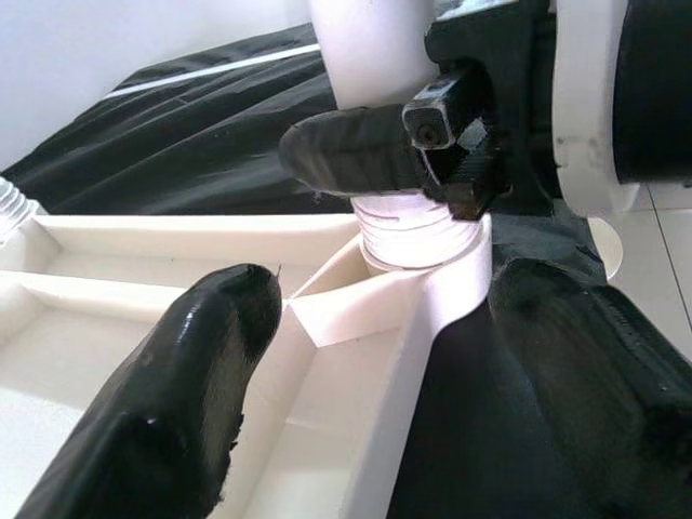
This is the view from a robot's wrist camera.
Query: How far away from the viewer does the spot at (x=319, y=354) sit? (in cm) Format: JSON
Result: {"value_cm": 20.3}
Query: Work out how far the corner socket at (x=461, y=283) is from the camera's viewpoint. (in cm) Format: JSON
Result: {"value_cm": 18.2}
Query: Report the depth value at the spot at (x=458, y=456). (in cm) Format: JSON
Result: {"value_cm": 14.9}
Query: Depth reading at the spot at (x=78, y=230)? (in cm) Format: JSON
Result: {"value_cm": 32.1}
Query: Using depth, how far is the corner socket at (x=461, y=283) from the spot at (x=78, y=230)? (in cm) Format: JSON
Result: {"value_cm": 28.5}
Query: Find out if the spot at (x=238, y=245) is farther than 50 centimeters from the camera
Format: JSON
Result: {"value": false}
